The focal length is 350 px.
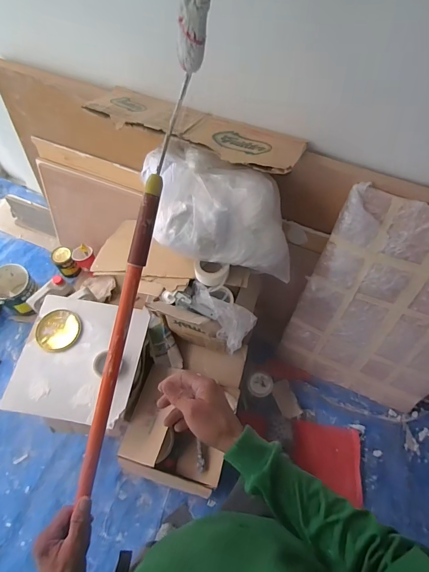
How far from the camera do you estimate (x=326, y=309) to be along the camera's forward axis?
1311 millimetres

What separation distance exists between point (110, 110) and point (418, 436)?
169.8cm

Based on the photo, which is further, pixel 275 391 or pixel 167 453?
pixel 275 391

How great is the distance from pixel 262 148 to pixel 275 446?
2.656 ft

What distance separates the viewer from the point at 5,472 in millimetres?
1381

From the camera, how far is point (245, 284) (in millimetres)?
1140

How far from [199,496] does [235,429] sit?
107.8 centimetres

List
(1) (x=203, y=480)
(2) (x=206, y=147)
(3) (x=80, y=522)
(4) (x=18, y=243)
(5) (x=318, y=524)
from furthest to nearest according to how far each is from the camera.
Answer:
(4) (x=18, y=243), (1) (x=203, y=480), (2) (x=206, y=147), (3) (x=80, y=522), (5) (x=318, y=524)

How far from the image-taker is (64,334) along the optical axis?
124.1 cm

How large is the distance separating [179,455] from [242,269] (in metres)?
0.711

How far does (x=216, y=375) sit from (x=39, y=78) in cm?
130.1

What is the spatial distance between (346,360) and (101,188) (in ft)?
4.213

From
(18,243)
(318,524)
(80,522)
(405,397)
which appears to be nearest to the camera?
(318,524)

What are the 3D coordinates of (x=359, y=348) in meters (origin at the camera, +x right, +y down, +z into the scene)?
(0.569, 0.246, 1.365)

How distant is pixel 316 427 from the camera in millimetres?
1472

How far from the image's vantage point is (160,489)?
1.361 meters

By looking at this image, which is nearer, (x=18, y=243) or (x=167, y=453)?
(x=167, y=453)

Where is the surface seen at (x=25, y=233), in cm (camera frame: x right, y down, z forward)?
(-101.6, -28.1, 187.7)

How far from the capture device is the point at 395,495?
1361mm

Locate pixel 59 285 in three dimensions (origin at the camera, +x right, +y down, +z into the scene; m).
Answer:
(-0.660, -0.003, 1.485)

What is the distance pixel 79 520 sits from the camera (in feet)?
1.523

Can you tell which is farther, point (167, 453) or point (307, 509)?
point (167, 453)

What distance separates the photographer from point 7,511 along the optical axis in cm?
132.5
